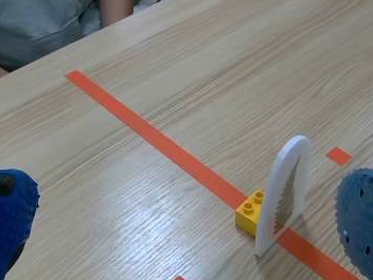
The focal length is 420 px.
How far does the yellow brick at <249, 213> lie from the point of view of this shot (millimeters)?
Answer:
The yellow brick at <249, 213> sits about 351 mm away.
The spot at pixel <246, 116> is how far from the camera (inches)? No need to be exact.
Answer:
Approximately 18 in.
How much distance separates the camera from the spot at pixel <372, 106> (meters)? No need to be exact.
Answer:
Roughly 0.46 m.
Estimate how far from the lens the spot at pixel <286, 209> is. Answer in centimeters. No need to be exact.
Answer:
Close to 34 cm.
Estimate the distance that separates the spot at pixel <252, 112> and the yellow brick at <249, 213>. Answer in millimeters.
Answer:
My estimate is 143 mm.
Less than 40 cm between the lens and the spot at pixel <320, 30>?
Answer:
Nope.
